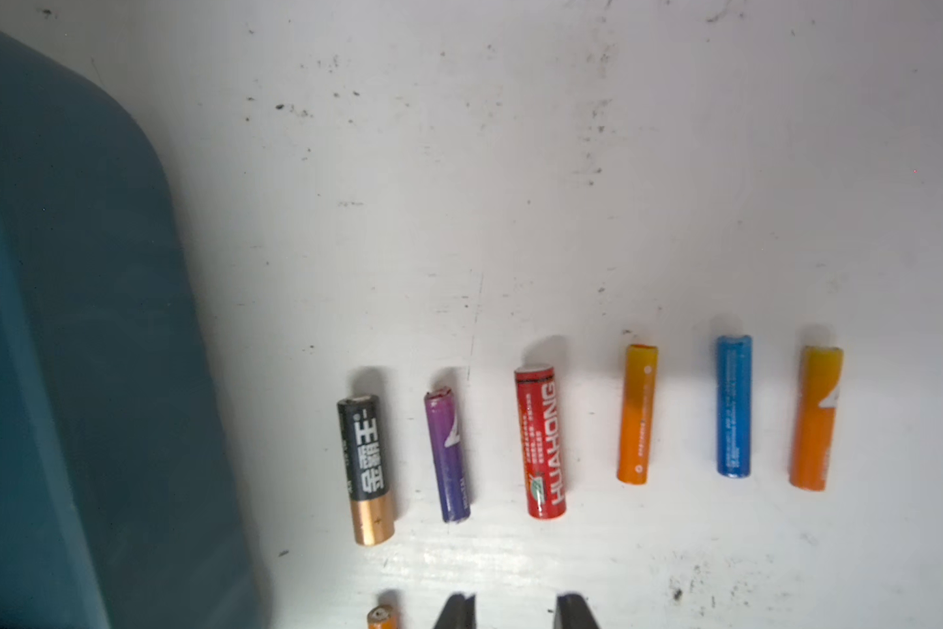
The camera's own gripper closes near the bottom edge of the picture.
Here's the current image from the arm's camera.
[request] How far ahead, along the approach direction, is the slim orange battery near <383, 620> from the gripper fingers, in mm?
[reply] 43 mm more.
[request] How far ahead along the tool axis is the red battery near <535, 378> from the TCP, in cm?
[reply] It's 5.9 cm.
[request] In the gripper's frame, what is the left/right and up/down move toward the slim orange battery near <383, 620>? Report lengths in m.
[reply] It's 0.045 m left and 0.060 m down in the gripper's frame.
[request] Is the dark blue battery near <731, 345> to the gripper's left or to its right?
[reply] Right, judging by the image.
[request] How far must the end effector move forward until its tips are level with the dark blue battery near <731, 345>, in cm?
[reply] About 6.3 cm.
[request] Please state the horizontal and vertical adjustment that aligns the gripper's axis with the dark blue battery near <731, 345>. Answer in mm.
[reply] In the tool frame, pointing the fingers straight at the dark blue battery near <731, 345> calls for a shift of 69 mm right and 33 mm up.
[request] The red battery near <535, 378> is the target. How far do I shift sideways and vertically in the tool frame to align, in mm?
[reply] In the gripper's frame, pointing the fingers straight at the red battery near <535, 378> calls for a shift of 9 mm right and 24 mm up.
